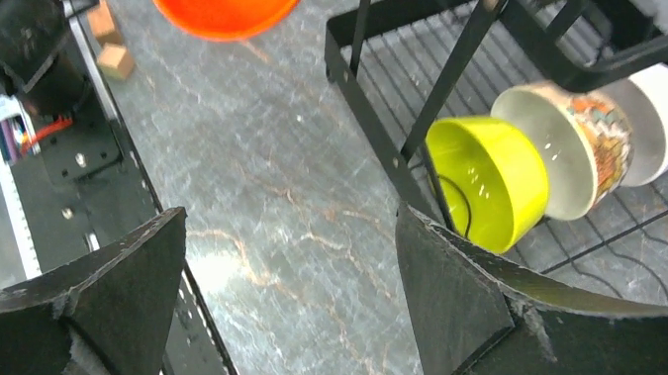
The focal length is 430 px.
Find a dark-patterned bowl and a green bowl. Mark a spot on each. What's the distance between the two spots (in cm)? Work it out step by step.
Dark-patterned bowl: pixel (570, 147), depth: about 30.1 cm
Green bowl: pixel (487, 182), depth: about 36.2 cm
Gap in the image plane: about 4.2 cm
Depth gap = 36.2 - 30.1 = 6.1 cm
Distance = sqrt(gap in the image plane^2 + depth gap^2) = sqrt(4.2^2 + 6.1^2) = 7.4 cm
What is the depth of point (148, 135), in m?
0.438
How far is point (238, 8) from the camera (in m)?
0.272
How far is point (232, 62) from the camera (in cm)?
47.1
